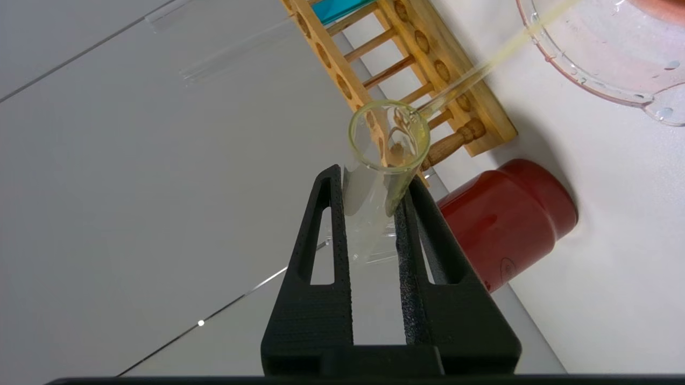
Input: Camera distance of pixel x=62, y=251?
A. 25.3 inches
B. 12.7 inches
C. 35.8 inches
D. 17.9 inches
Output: D.
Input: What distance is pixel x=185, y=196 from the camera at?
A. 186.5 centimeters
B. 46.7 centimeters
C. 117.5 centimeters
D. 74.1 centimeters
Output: B.
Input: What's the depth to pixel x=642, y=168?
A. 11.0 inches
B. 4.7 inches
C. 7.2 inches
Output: C.
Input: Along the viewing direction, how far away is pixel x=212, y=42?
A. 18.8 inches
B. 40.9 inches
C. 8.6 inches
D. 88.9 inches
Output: A.
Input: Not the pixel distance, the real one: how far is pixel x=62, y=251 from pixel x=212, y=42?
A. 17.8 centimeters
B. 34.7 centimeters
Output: B.
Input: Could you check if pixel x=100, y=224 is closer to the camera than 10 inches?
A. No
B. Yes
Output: A.
